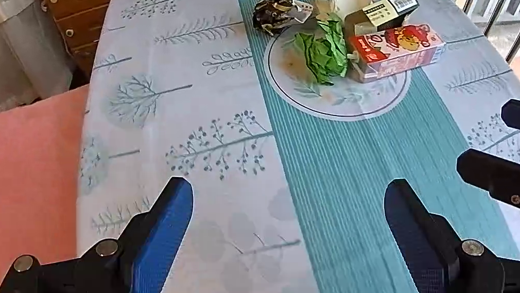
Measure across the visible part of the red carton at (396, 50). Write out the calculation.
Real size ≈ 6.1 cm
Edge pixels: (392, 28), (401, 72)
Apparent size = sqrt((401 - 392)^2 + (72 - 28)^2) = 45 px
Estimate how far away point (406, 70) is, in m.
0.42
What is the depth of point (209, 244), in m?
0.28
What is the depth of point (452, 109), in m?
0.39
